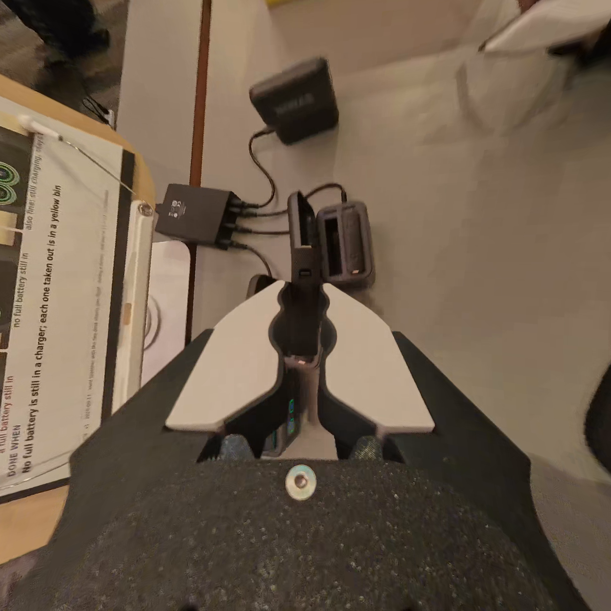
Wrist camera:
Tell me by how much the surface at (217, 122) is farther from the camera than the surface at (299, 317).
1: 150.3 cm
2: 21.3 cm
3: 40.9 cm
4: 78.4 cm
2
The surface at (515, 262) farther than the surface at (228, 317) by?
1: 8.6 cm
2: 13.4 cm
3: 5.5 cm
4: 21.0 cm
2
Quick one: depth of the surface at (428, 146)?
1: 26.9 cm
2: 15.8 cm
1
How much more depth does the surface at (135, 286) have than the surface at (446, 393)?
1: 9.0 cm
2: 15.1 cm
2
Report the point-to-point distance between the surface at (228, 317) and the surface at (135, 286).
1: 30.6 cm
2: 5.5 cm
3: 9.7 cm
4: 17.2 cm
4
